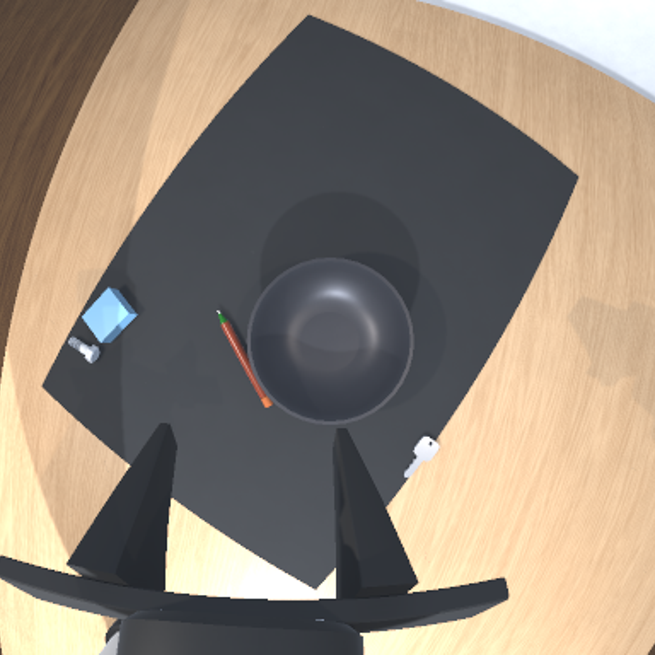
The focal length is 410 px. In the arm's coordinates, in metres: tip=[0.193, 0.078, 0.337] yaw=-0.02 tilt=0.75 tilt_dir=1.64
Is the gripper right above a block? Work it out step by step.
Block: pixel (110, 316)
Where the gripper would land, going straight down: (298, 376)
Offset right in the image ≈ -0.181 m
Offset up in the image ≈ 0.052 m
Image right, in the arm's axes = (cos(yaw), sin(yaw)) = (cos(-0.02), sin(-0.02)) = (1.000, -0.020)
Image up, in the arm's axes = (-sin(yaw), cos(yaw)) = (0.020, 1.000)
Move = offset right × image right + offset up × image up = -0.181 × (1.000, -0.020) + 0.052 × (0.020, 1.000) = (-0.180, 0.056) m
Goal = tip + move = (0.193, 0.078) + (-0.180, 0.056) = (0.013, 0.134) m
Length of the move = √((-0.180)² + 0.056²) = 0.189 m
Lined up (within 0.02 m)? 0.189 ≥ 0.02, so no
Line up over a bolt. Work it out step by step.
Bolt: pixel (84, 348)
Where the gripper would land, going straight down: (298, 376)
Offset right in the image ≈ -0.215 m
Offset up in the image ≈ 0.021 m
Image right, in the arm's axes = (cos(yaw), sin(yaw)) = (cos(-0.02), sin(-0.02)) = (1.000, -0.020)
Image up, in the arm's axes = (-sin(yaw), cos(yaw)) = (0.020, 1.000)
Move = offset right × image right + offset up × image up = -0.215 × (1.000, -0.020) + 0.021 × (0.020, 1.000) = (-0.215, 0.025) m
Goal = tip + move = (0.193, 0.078) + (-0.215, 0.025) = (-0.022, 0.103) m
Length of the move = √((-0.215)² + 0.025²) = 0.216 m
Lined up already (within 0.02 m)? 0.216 ≥ 0.02, so no
